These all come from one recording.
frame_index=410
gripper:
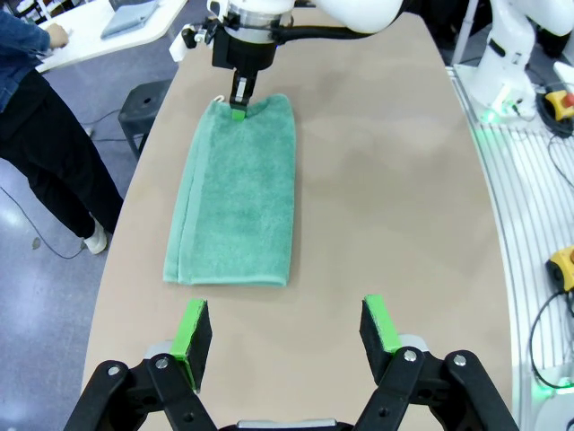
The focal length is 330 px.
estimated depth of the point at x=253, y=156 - 52 centimeters.
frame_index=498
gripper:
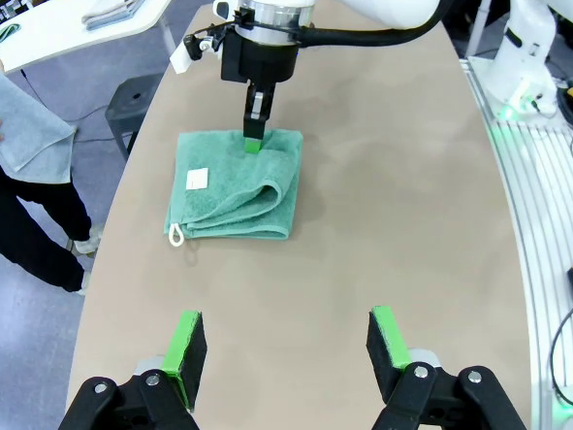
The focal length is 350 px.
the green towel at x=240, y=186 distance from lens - 47 centimeters.
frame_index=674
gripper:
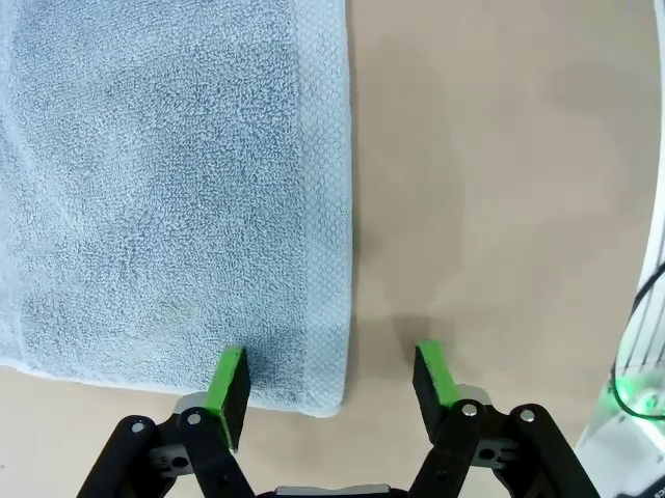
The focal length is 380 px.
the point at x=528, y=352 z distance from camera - 15 centimeters.
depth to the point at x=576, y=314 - 14 centimeters.
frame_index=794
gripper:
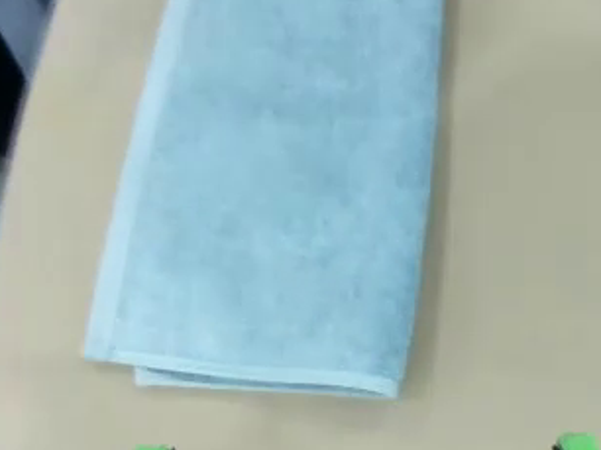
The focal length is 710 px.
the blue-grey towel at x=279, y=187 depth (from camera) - 40 centimeters.
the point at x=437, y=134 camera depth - 41 centimeters.
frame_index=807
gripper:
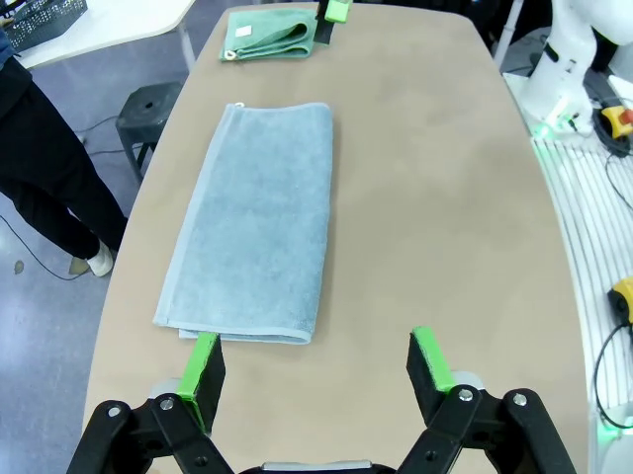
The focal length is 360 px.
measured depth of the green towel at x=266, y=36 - 60 centimeters.
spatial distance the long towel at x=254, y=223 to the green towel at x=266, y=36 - 41 centimeters.
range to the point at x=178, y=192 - 46 centimeters.
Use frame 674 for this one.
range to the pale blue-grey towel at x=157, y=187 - 13 centimeters.
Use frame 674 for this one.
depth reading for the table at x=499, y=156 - 13 centimeters.
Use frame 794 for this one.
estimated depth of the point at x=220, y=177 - 41 centimeters.
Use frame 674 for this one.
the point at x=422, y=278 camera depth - 14 centimeters.
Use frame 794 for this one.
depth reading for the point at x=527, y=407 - 35 centimeters.
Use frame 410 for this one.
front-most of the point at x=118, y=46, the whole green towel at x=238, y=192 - The whole green towel at x=238, y=192.
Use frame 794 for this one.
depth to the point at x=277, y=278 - 39 centimeters.
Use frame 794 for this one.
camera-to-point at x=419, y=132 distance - 39 centimeters.
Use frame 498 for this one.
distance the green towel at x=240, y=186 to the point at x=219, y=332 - 19 centimeters.
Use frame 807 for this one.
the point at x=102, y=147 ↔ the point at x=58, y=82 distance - 116 centimeters.
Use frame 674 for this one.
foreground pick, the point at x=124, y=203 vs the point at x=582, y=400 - The point at x=124, y=203.
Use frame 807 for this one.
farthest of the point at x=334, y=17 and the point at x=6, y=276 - The point at x=6, y=276.
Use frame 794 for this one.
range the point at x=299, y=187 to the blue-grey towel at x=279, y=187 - 1 centimeter.
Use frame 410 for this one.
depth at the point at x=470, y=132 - 51 centimeters.
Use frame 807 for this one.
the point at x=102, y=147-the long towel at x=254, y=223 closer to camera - The long towel at x=254, y=223.
